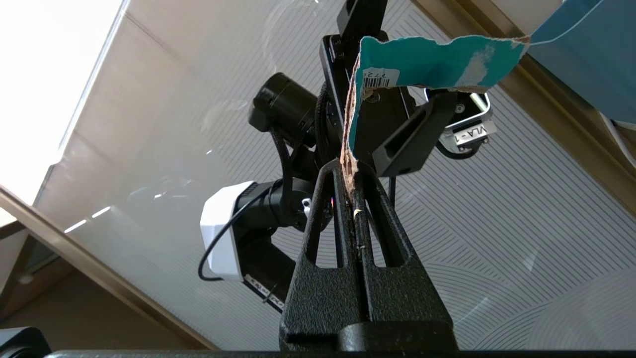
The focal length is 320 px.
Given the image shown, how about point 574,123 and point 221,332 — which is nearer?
point 574,123

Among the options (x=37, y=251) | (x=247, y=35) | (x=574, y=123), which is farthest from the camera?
(x=37, y=251)

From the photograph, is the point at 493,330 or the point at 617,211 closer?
the point at 617,211

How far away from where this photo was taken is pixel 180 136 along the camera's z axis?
2.691 ft

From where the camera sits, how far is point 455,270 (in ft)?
2.542

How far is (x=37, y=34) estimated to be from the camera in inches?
29.85

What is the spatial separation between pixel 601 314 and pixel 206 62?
1.090 metres

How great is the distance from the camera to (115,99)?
0.821 metres

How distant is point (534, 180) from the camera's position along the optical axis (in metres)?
0.657

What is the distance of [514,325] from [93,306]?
1.695 metres

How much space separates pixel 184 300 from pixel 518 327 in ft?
3.241

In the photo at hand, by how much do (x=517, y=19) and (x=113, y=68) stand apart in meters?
0.868

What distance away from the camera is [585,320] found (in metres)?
0.766

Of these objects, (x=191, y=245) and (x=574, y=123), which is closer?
(x=574, y=123)

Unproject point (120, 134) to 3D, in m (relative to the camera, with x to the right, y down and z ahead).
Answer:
(-0.529, -0.115, 0.857)

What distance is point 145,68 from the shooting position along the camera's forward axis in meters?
0.766

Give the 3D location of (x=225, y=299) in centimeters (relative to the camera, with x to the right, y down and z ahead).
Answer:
(-29.9, 39.0, 102.8)

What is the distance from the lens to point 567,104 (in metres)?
0.559

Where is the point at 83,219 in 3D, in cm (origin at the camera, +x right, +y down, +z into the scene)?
(-75.0, 13.5, 102.0)

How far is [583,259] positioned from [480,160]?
340 millimetres

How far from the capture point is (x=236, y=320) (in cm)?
105.8

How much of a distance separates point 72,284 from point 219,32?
148.9 cm

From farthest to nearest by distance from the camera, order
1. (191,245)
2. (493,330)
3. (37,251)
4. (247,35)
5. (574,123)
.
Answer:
(37,251) → (191,245) → (493,330) → (247,35) → (574,123)
